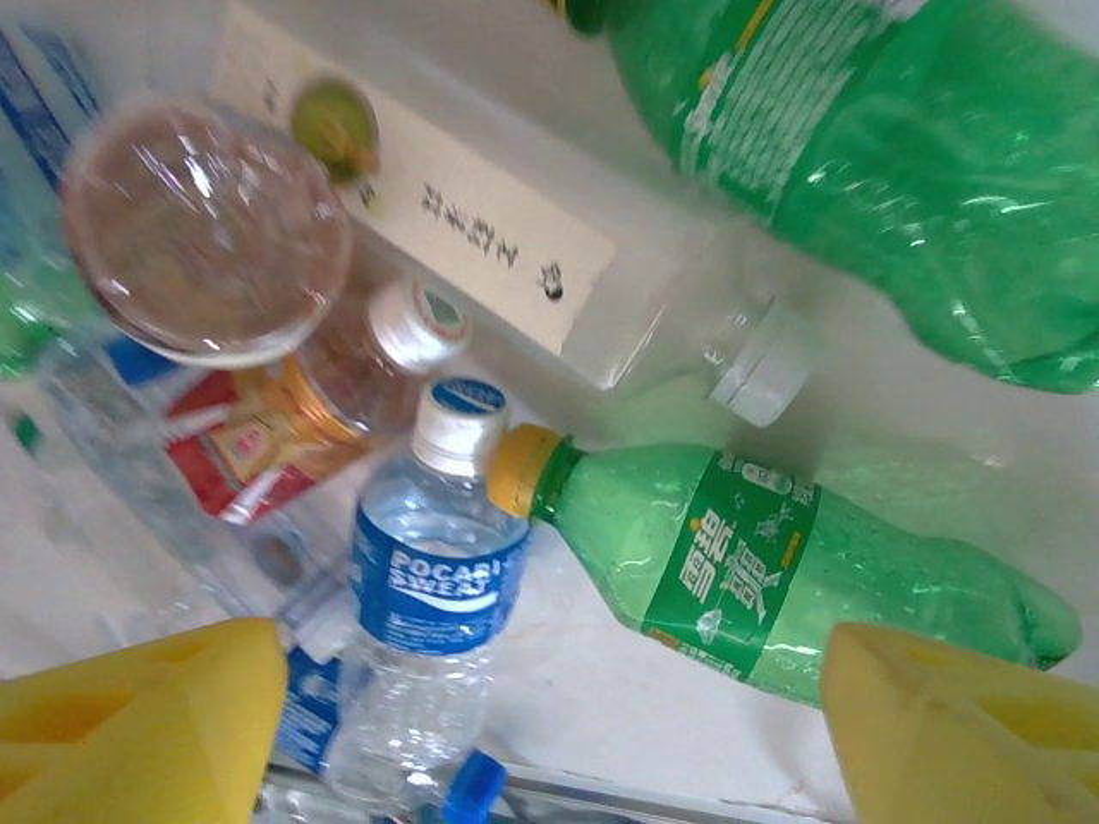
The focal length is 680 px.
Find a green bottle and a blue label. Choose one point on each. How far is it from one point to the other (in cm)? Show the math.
Green bottle: pixel (734, 562), depth ≈ 17.5 cm
Blue label: pixel (430, 605), depth ≈ 22.1 cm
Offset across the image ≈ 9.0 cm
Depth offset = 22.1 - 17.5 = 4.6 cm
Distance = sqrt(offset across the image^2 + depth offset^2) = sqrt(9.0^2 + 4.6^2) = 10.1 cm
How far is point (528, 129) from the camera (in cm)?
16.0
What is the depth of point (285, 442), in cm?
22.8
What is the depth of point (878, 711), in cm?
8.0
